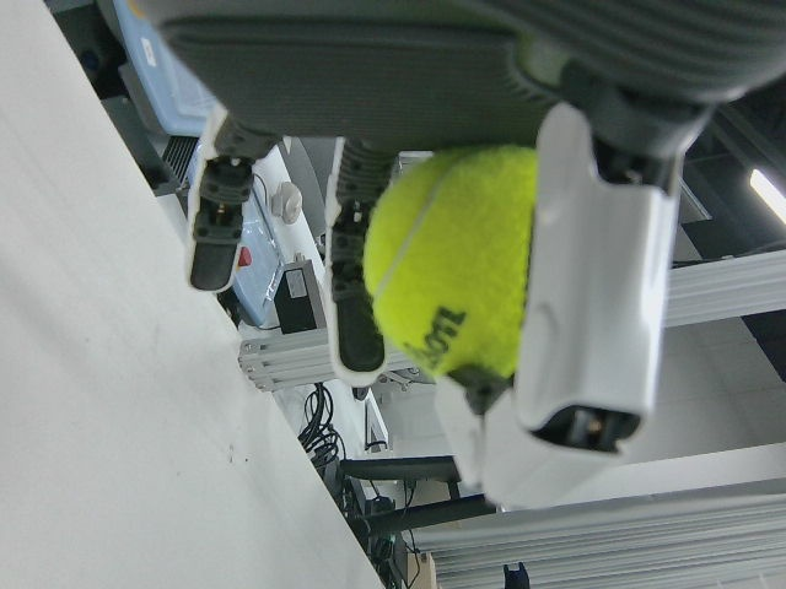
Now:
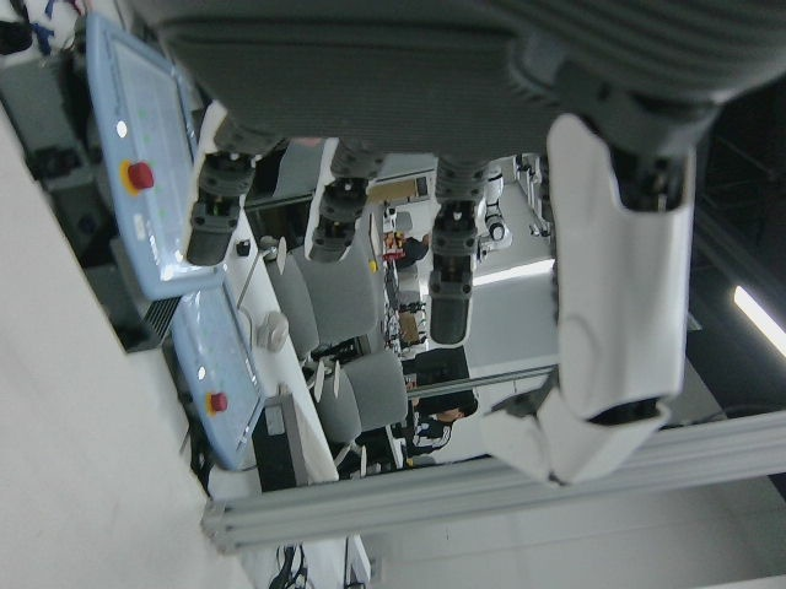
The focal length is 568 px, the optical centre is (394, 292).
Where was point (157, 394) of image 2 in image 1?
hidden
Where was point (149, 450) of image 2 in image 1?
hidden
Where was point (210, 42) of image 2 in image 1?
on the gripper
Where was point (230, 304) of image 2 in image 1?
hidden
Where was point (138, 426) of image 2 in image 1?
hidden
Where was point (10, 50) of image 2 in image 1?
out of view
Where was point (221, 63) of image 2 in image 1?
on the gripper
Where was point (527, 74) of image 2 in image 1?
on the gripper
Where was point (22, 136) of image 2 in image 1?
out of view
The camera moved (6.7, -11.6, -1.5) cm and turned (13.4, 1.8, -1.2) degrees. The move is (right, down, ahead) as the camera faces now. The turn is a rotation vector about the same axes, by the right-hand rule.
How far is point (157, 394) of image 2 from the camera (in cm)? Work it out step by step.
In image 1: hidden, so can't triangulate
Depth by eye ≈ 64.1 cm
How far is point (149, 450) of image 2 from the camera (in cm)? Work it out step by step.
In image 1: hidden, so can't triangulate
Depth by eye ≈ 58.9 cm
